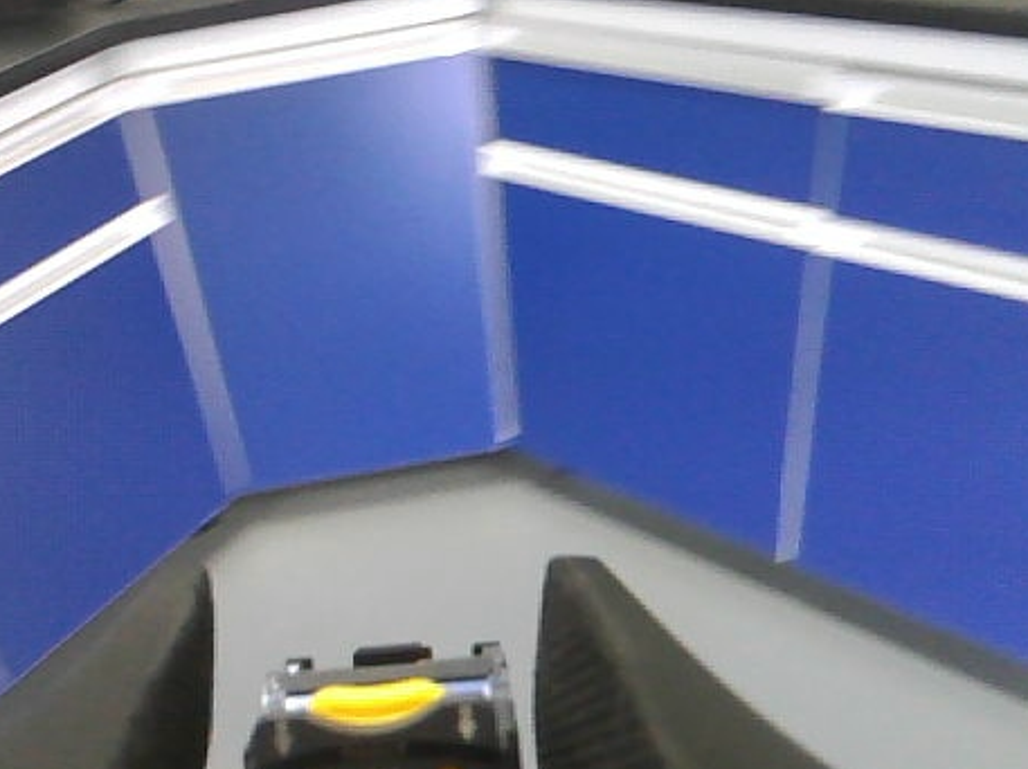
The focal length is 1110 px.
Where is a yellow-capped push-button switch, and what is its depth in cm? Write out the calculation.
Position in the image: (397, 700)
Edges: (309, 711), (441, 697)
Size in pixels = √((441 − 309)² + (711 − 697)²) = 133 px
Physical size ≈ 1.7 cm
Depth = focal length × physical size / size in pixels = 1110 × 1.7 / 133 = 14.2 cm
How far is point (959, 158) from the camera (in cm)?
94.5
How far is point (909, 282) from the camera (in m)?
1.038
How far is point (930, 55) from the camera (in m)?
0.902
